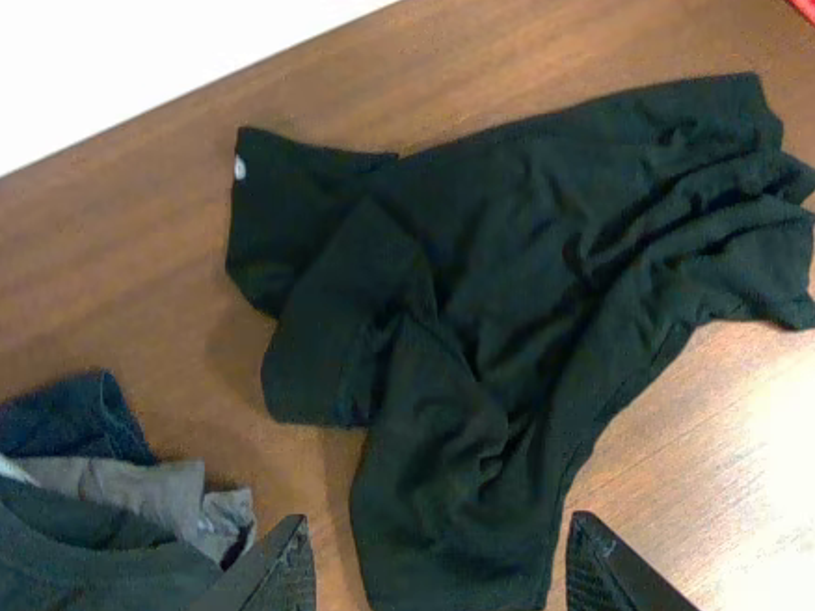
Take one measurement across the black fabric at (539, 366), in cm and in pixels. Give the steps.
True size ≈ 36.2 cm
Endpoints: (513, 124), (558, 535)
Apparent size = √((558 - 513)² + (535 - 124)²) = 413 px
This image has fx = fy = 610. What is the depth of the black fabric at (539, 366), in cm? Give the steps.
Distance from the camera = focal length × true size / apparent size = 610 × 36.2 / 413 = 53.5 cm
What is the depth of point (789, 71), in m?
0.602
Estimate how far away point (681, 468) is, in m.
0.494
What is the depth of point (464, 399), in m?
0.458
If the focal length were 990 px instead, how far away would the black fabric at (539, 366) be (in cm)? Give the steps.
Distance from the camera = focal length × true size / apparent size = 990 × 36.2 / 413 = 86.8 cm
